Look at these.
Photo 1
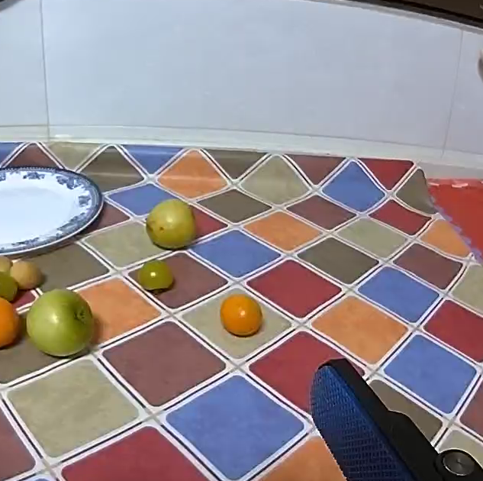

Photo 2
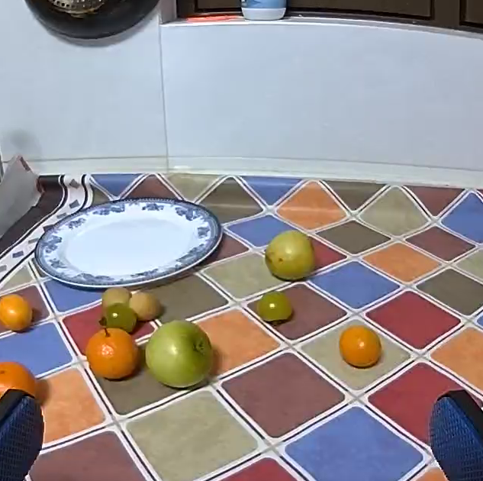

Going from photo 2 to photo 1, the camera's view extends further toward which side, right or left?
right
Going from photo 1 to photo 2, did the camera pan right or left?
left
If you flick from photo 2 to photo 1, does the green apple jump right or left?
left
